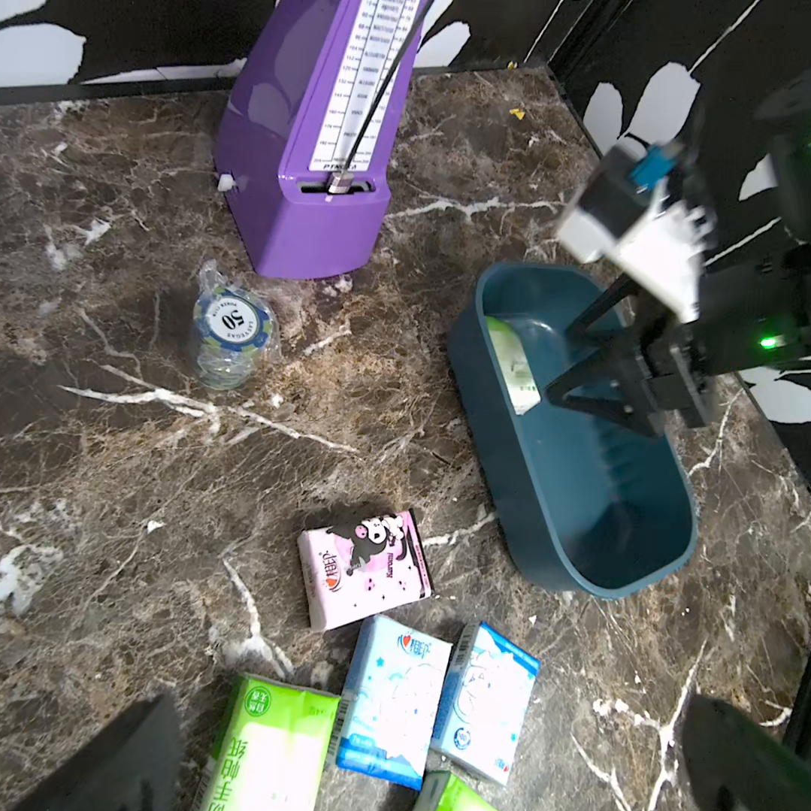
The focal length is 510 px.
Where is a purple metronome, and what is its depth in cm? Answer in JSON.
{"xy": [315, 104], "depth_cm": 28.1}
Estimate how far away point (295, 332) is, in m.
0.357
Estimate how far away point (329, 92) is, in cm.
27.8
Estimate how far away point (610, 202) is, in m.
0.255
